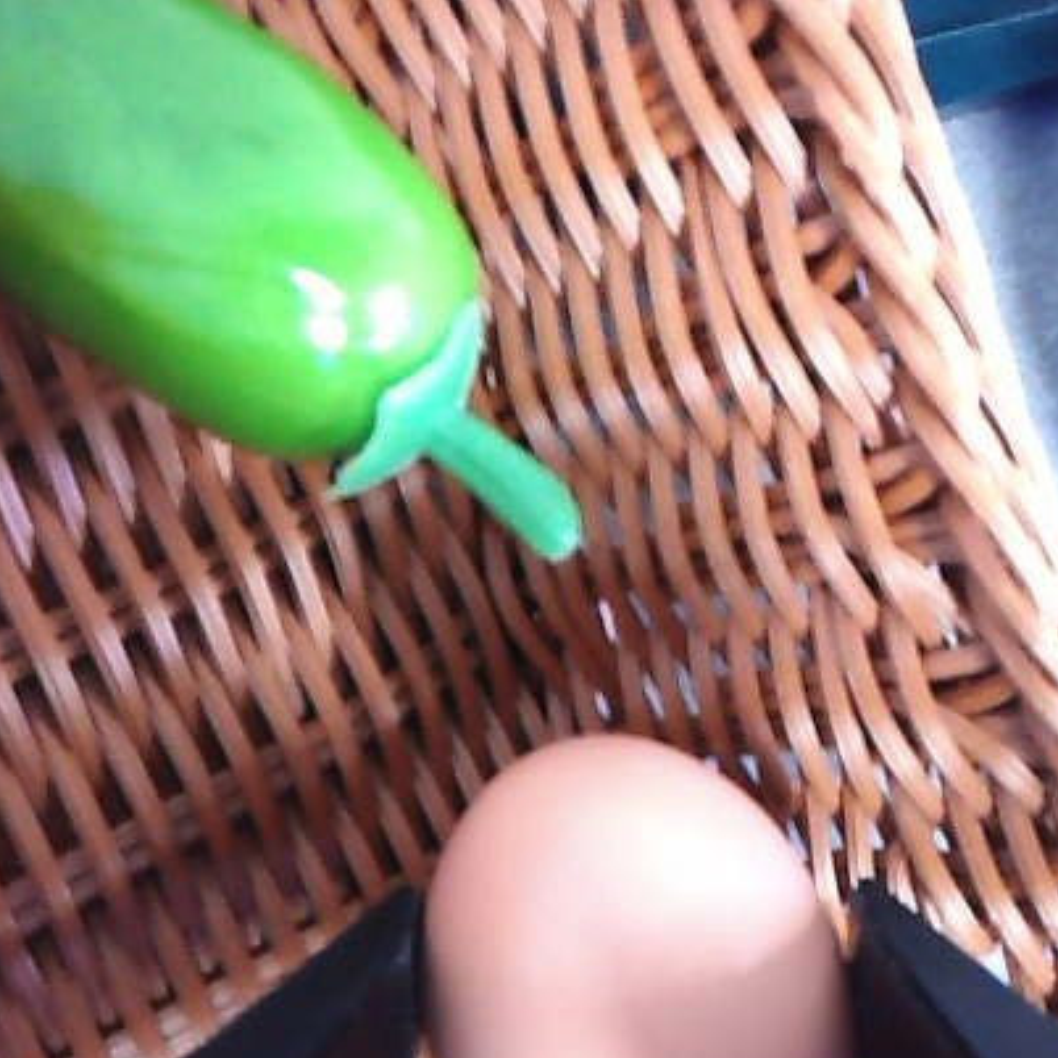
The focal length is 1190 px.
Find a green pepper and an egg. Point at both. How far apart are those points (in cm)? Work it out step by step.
Green pepper: pixel (161, 180), depth ~ 9.4 cm
Egg: pixel (640, 1038), depth ~ 11.1 cm
Gap across the image ~ 8.2 cm
Depth gap = 11.1 - 9.4 = 1.7 cm
Straight-line distance = sqrt(gap across the image**2 + depth gap**2) = sqrt(8.2**2 + 1.7**2) = 8.4 cm
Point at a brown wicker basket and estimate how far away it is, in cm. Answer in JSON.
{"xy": [138, 706], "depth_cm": 12.4}
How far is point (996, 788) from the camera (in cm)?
12.4
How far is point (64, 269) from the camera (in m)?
0.096
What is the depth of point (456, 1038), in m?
0.117
